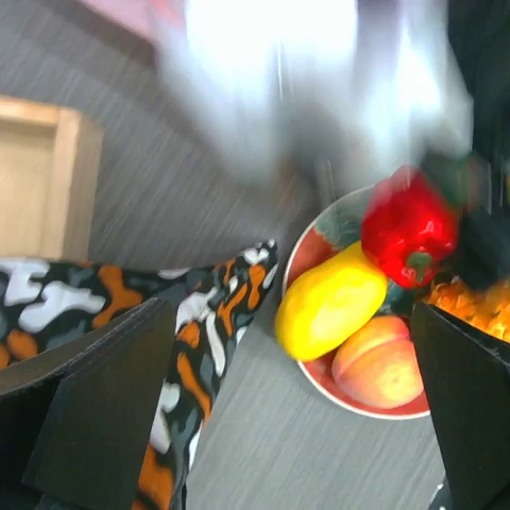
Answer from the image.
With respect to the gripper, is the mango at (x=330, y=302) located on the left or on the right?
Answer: right
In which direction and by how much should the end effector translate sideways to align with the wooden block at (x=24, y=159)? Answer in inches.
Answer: 9.3 left
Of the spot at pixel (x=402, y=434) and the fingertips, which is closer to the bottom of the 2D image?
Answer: the spot at pixel (x=402, y=434)
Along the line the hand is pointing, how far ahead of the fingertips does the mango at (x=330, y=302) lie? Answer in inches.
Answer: 4.0
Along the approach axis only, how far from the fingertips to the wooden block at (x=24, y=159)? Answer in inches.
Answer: 8.5
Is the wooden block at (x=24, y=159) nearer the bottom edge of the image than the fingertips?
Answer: no
